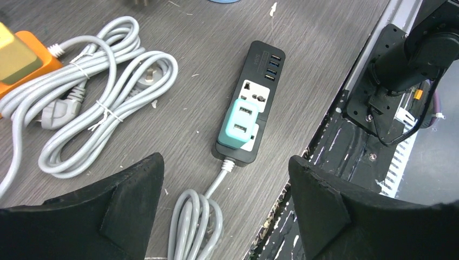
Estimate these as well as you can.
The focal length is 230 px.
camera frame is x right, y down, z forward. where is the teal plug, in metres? [0.007, 0.000, 0.217]
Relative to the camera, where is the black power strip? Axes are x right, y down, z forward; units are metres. [0.046, -0.091, 0.296]
